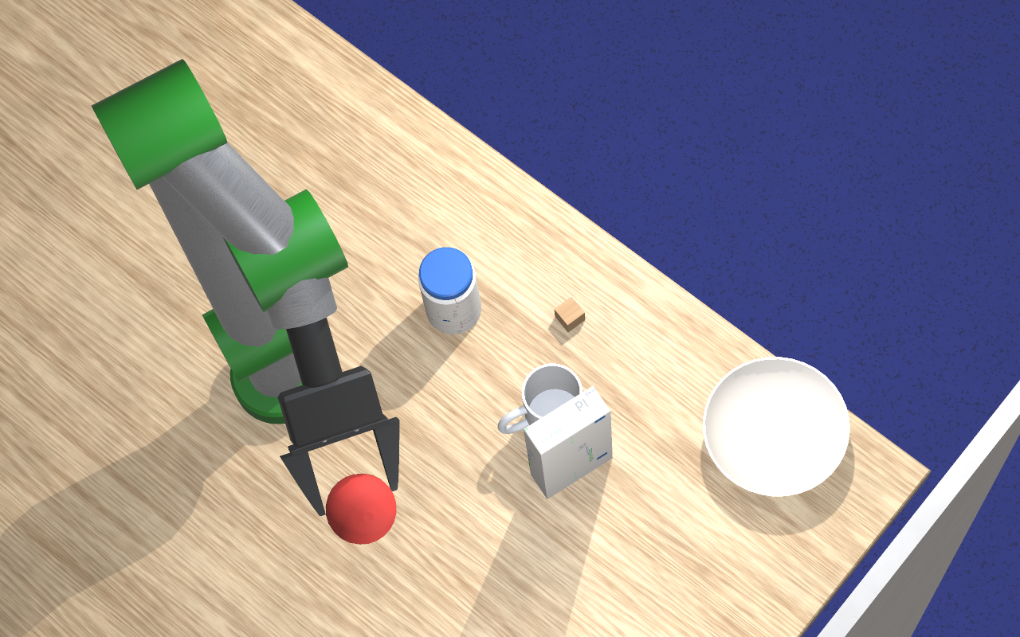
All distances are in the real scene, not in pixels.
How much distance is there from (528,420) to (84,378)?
21.60 inches

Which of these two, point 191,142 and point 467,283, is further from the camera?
point 467,283

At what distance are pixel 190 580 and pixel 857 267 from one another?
53.92 inches

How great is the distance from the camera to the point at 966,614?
131.34 inches

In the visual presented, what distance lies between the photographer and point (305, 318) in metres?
2.162

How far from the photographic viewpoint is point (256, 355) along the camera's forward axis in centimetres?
248.6

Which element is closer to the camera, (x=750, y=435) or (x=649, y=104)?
(x=750, y=435)

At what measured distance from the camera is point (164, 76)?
201.8 cm

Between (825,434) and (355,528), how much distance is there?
2.187ft

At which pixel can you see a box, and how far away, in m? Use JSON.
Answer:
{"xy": [569, 442], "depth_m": 2.472}

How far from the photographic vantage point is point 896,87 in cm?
364.4

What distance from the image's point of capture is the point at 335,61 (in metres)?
2.836

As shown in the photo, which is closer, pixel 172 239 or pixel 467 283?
pixel 467 283

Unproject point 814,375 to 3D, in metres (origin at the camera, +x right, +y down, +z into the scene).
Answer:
(0.359, 0.067, 2.622)

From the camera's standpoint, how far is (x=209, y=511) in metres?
2.637

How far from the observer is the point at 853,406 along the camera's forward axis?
11.347 ft

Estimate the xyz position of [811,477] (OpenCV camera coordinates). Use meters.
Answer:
(0.351, 0.185, 2.590)

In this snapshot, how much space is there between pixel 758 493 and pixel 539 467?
0.856ft

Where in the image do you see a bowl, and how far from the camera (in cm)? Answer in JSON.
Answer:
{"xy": [776, 426], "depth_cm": 263.2}
